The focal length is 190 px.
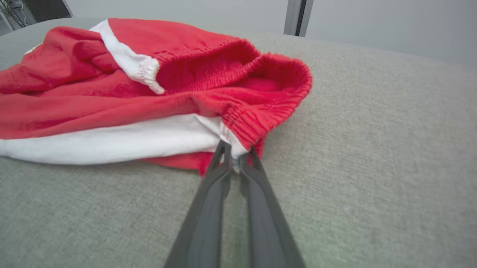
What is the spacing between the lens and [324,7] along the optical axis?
475 millimetres

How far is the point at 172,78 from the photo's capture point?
14.5 centimetres

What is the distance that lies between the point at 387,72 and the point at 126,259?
0.28 m

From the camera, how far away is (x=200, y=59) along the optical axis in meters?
0.14

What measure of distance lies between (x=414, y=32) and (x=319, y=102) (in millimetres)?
509

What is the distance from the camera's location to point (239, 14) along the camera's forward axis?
21.65 inches

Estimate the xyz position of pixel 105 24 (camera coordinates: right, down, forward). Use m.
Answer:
(-0.141, -0.115, 0.187)

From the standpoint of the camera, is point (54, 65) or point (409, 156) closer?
point (409, 156)

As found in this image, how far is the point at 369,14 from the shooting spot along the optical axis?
44.5 cm

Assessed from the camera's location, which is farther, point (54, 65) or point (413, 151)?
point (54, 65)

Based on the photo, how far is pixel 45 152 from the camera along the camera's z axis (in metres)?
0.12

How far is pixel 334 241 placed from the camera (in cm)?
9.2

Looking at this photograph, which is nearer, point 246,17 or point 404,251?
point 404,251

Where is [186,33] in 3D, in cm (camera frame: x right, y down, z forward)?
(-4.8, -9.1, 16.6)

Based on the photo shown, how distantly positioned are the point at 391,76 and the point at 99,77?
0.985ft

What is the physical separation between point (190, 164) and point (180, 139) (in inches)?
0.66

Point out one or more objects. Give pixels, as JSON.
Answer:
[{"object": "red elastic waistband", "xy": [247, 126]}]

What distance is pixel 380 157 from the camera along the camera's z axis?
12.3cm
